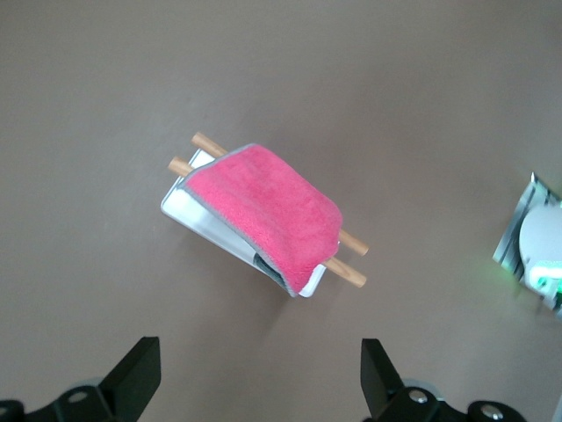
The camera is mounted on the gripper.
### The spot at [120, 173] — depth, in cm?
43.0

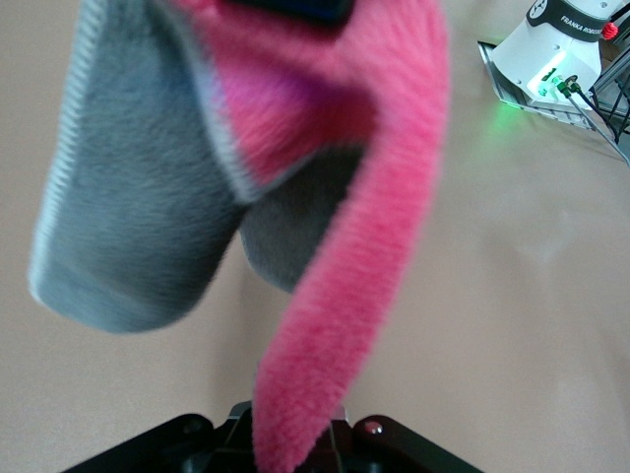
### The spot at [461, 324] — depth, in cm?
41.4

